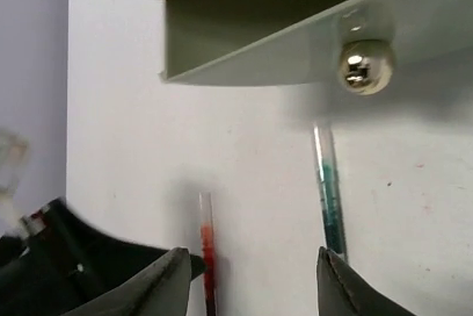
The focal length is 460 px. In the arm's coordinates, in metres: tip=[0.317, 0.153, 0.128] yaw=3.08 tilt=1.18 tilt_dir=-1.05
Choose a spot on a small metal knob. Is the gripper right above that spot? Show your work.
Small metal knob: pixel (366, 60)
Spot straight below the gripper: (450, 242)
Gap right in the image ≈ 0.004 m
Gap up in the image ≈ 0.073 m
Image right, in the arm's axes = (cos(yaw), sin(yaw)) = (cos(3.08), sin(3.08)) = (-0.998, 0.062)
Image up, in the arm's axes = (-sin(yaw), cos(yaw)) = (-0.062, -0.998)
Move = gap right × image right + gap up × image up = 0.004 × (-0.998, 0.062) + 0.073 × (-0.062, -0.998) = (-0.009, -0.073) m
New position = tip + move = (0.317, 0.153) + (-0.009, -0.073) = (0.308, 0.080) m
Length of the move = √((-0.009)² + (-0.073)²) = 0.074 m
Lined up (within 0.02 m)? 0.074 ≥ 0.02, so no
